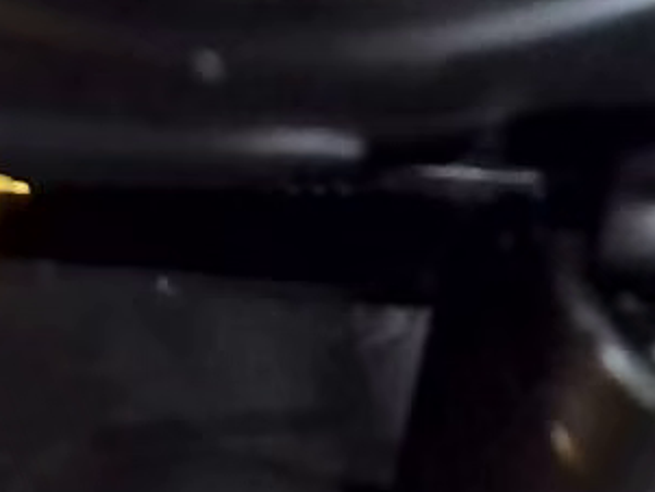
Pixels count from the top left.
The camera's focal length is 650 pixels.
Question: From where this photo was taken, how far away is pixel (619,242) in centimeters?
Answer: about 5.9 cm

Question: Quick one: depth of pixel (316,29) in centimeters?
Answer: about 4.7 cm

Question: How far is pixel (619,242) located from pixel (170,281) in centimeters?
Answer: about 6.0 cm

